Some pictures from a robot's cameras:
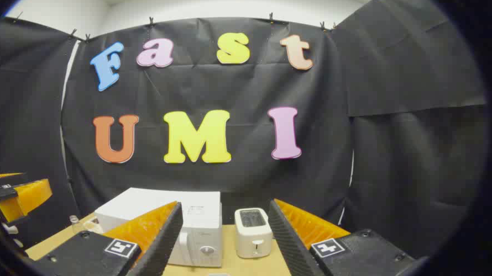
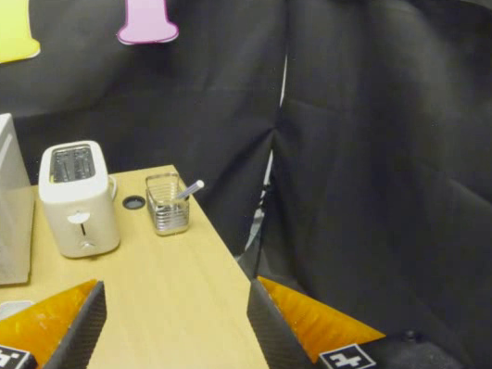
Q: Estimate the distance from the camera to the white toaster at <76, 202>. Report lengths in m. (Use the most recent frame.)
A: Approx. 0.429 metres.
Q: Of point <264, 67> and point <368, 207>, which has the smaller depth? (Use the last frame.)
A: Point <368, 207>.
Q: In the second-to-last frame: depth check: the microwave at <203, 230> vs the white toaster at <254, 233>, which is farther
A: The white toaster.
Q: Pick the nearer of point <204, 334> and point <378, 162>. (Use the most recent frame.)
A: Point <204, 334>.
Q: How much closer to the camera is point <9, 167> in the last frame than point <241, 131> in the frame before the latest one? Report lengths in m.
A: 0.539 metres.
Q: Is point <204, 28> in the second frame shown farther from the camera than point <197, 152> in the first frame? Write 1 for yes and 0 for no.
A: 0
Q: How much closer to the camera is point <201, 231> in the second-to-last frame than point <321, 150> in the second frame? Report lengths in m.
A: 0.470 metres.
